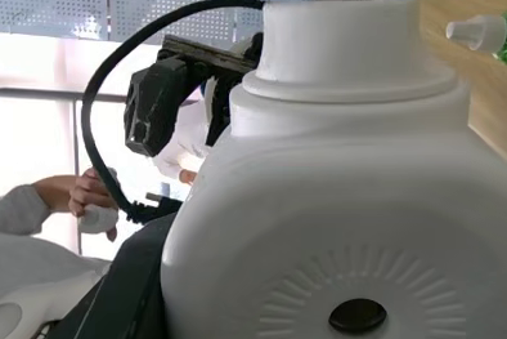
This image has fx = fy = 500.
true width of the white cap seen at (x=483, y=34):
2.5 cm
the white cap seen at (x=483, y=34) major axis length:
4.5 cm
